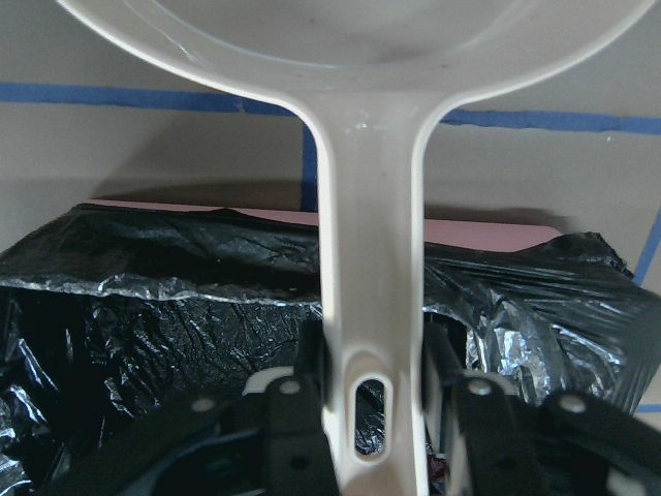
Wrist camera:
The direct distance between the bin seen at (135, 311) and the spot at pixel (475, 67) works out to 23.6 cm.
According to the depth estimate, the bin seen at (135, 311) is 29.0 cm from the camera.
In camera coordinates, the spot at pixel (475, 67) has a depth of 15.1 cm.
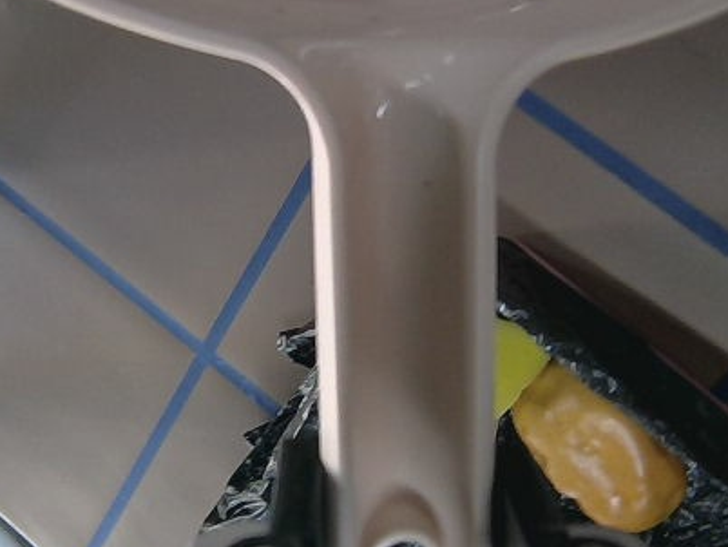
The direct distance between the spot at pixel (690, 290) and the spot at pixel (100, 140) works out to 34.4 cm.
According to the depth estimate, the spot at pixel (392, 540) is 14.0 cm from the camera.
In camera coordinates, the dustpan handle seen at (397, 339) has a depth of 13.9 cm.
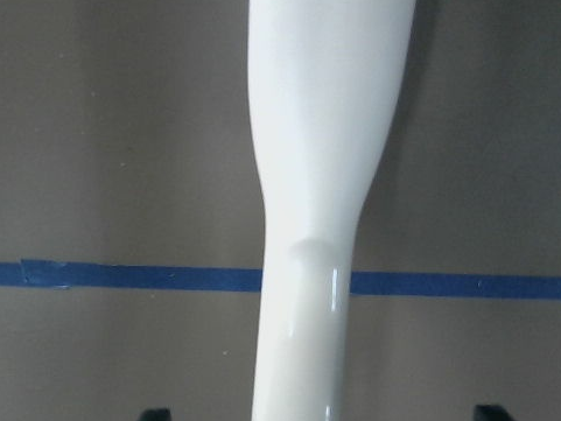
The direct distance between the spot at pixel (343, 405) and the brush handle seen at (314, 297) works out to 10.5 cm.
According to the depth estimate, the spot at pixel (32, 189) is 18.9 cm from the camera.
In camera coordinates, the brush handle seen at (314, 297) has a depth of 13.7 cm.
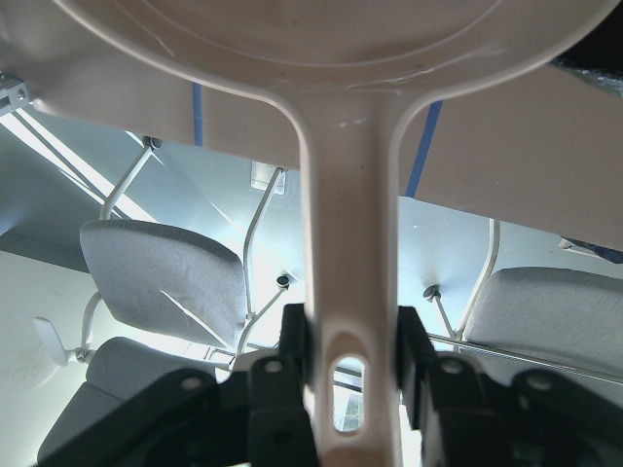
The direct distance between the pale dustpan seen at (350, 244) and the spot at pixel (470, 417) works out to 6.3 cm.
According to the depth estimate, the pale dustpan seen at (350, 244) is 13.9 cm from the camera.
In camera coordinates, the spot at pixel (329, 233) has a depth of 13.9 cm.
